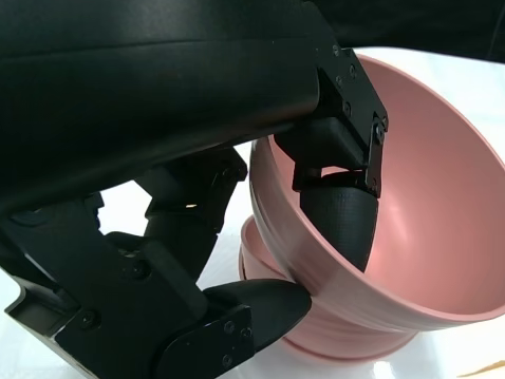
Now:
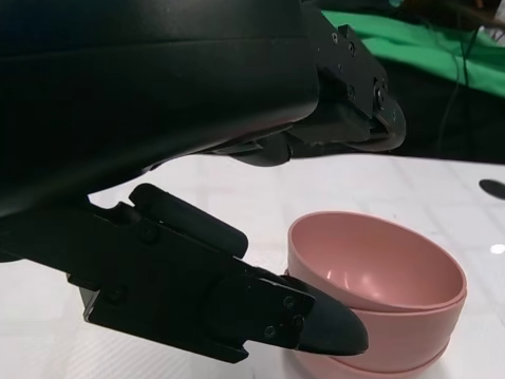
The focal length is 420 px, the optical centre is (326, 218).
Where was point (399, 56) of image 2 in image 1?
out of view
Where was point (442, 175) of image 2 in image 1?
[485, 81]
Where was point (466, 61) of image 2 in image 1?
out of view
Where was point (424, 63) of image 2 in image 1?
out of view
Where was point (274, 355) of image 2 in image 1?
hidden
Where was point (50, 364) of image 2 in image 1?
hidden
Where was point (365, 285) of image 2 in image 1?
hidden
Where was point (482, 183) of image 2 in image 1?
out of view
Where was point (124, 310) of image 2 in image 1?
on the gripper
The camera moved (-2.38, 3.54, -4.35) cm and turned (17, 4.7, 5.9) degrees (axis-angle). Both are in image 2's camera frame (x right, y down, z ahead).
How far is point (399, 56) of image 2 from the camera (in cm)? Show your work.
In image 1: out of view, so can't triangulate
Estimated depth ≈ 77.8 cm
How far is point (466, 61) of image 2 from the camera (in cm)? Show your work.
In image 1: out of view, so can't triangulate
Estimated depth ≈ 84.4 cm
